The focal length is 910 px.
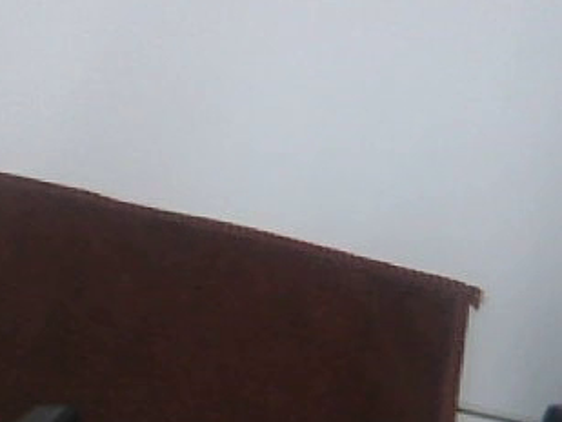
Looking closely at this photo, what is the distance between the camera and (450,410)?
262mm

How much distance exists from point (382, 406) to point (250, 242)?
6.6cm

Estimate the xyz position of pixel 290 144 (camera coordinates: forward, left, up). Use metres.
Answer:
(0.299, -0.003, 0.022)

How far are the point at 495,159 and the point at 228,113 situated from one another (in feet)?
0.29

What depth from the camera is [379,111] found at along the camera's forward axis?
304 millimetres

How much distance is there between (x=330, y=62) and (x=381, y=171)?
45mm

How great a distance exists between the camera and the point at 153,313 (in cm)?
27.9

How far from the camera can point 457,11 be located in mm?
321

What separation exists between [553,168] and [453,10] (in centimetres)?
6.9

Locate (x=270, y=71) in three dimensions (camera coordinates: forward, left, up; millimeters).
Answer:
(311, 4, 47)

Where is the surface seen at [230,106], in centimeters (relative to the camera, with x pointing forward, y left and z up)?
(30.6, 1.7, 3.5)

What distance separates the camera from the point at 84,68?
1.030ft

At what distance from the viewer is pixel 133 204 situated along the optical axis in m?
0.29

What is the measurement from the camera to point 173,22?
1.054 feet

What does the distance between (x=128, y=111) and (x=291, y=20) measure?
66 mm

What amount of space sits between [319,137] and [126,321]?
8.6cm

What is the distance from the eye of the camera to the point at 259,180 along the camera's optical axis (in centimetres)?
29.3

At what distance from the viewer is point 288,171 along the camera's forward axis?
0.29m
